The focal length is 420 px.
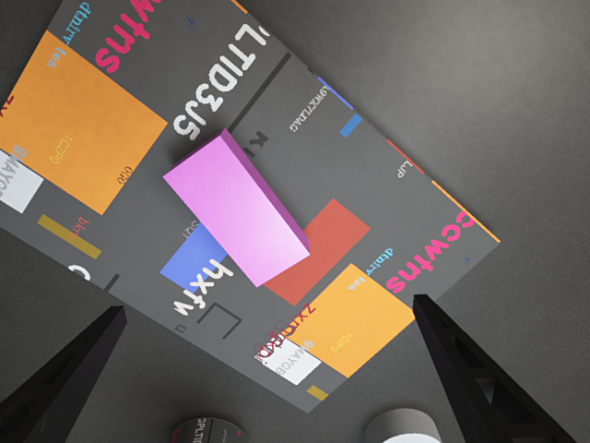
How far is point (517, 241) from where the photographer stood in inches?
8.87

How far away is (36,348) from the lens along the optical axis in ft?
0.80

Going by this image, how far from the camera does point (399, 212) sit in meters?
0.21

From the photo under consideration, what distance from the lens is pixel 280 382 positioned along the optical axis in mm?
247

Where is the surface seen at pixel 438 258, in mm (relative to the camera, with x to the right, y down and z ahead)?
(75, 19, 217)

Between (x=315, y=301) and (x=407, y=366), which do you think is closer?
(x=315, y=301)

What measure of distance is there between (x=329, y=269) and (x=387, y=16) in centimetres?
12.2

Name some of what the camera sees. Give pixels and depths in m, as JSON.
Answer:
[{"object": "block", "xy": [239, 208], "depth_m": 0.184}, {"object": "book", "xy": [300, 137], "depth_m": 0.190}]

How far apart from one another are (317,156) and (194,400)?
176 mm

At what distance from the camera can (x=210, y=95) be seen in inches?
7.14

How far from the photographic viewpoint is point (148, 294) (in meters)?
0.22

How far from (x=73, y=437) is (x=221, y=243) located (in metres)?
0.19

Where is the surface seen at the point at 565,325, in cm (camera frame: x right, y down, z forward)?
(16.2, 6.2, 24.9)

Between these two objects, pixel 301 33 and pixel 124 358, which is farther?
pixel 124 358

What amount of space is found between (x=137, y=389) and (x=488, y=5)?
28.1 cm

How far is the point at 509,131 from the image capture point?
0.20 metres

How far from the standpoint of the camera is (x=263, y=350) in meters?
0.24

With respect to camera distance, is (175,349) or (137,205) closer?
(137,205)
